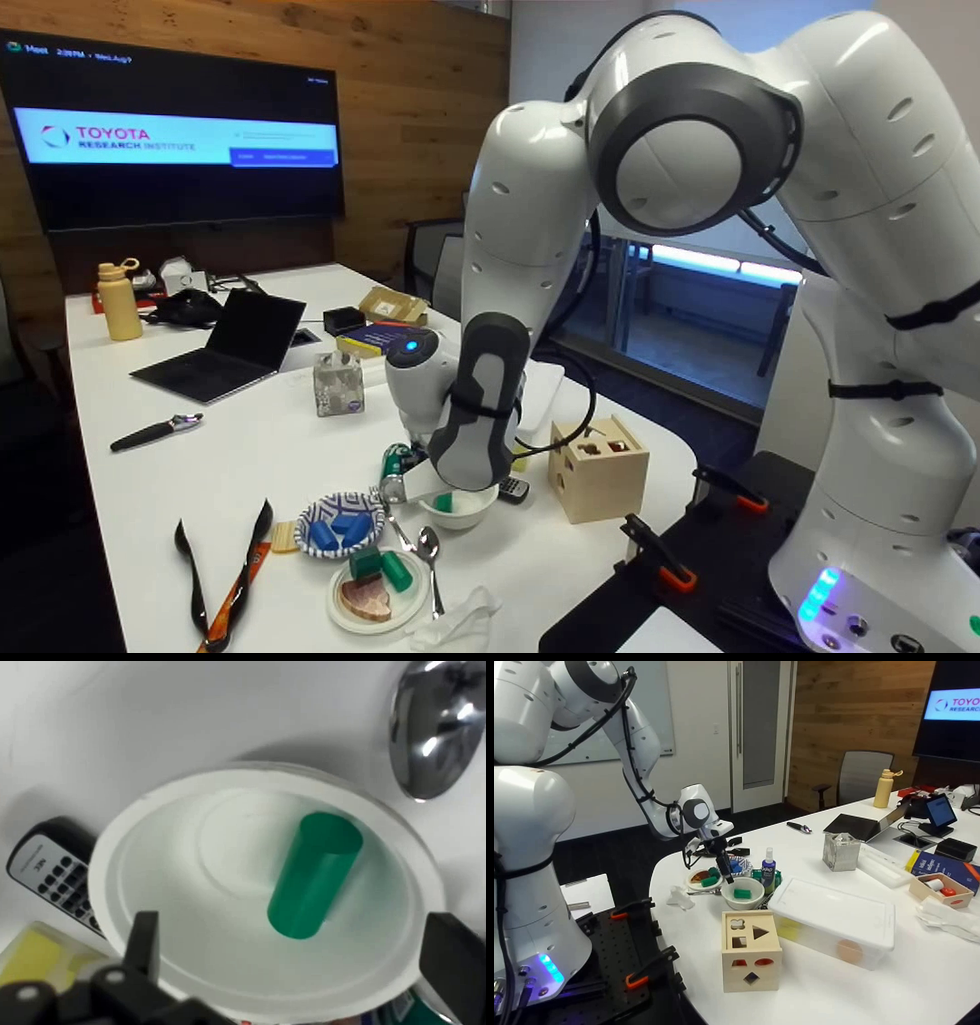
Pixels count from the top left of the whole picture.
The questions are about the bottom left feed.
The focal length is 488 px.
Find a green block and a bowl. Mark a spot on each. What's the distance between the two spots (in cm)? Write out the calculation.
Green block: pixel (314, 876), depth ~ 23.2 cm
Bowl: pixel (200, 933), depth ~ 28.0 cm
Difference across the image ~ 6.3 cm
Depth difference = 28.0 - 23.2 = 4.8 cm
Total distance = sqrt(difference across the image**2 + depth difference**2) = sqrt(6.3**2 + 4.8**2) = 7.9 cm
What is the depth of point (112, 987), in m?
0.111
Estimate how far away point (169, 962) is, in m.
0.264
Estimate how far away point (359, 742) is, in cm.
21.4
